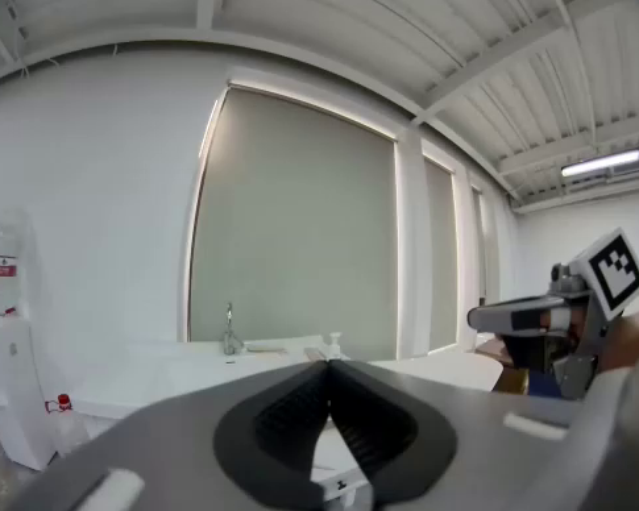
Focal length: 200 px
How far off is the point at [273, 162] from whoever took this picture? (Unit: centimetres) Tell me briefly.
The point at [273, 162] appears at a camera distance of 126.8 centimetres.
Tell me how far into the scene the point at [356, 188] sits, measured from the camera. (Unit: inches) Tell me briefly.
From the viewpoint of this photo, the point at [356, 188] is 60.4 inches away.
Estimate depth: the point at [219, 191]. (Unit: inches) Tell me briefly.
From the viewpoint of this photo, the point at [219, 191] is 43.6 inches away.
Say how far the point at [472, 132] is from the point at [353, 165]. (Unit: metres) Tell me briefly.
As the crow flies, the point at [472, 132] to the point at [353, 165] is 1.812 metres.
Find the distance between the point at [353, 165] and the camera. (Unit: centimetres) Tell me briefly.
From where the picture was taken, the point at [353, 165] is about 155.2 centimetres away.
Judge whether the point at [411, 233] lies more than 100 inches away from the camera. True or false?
False.
